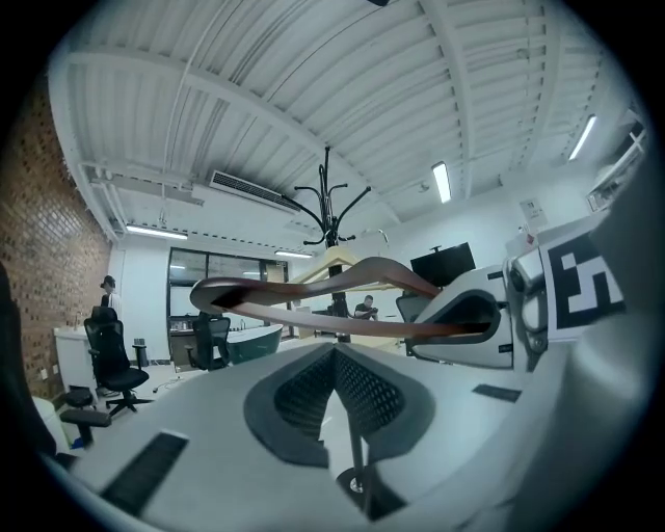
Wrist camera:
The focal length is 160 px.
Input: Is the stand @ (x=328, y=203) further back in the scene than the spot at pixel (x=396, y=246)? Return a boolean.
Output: false
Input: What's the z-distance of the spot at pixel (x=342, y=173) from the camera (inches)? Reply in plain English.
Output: In this image, the depth of the spot at pixel (x=342, y=173) is roughly 128.0 inches.
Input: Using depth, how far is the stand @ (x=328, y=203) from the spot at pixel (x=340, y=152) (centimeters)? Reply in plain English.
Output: The stand @ (x=328, y=203) and the spot at pixel (x=340, y=152) sit about 270.4 centimeters from each other.
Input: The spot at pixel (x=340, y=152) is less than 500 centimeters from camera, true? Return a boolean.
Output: true
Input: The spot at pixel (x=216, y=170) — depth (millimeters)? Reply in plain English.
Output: The spot at pixel (x=216, y=170) is at a depth of 2350 millimeters.
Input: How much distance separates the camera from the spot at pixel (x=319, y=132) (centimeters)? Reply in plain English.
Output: The z-distance from the camera to the spot at pixel (x=319, y=132) is 248.1 centimeters.
